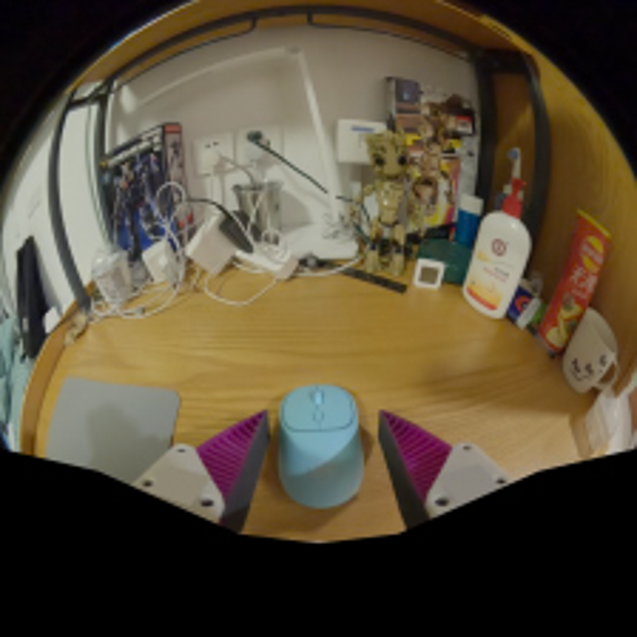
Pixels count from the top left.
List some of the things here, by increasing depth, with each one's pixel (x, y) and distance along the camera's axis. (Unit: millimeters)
1. white pump bottle: [501, 248]; 243 mm
2. gold robot figurine: [388, 152]; 313 mm
3. boxed action figure: [135, 174]; 313 mm
4. small white digital thermometer: [427, 271]; 347 mm
5. white power adapter: [209, 248]; 366 mm
6. white power adapter: [160, 260]; 377 mm
7. blue bottle: [467, 223]; 389 mm

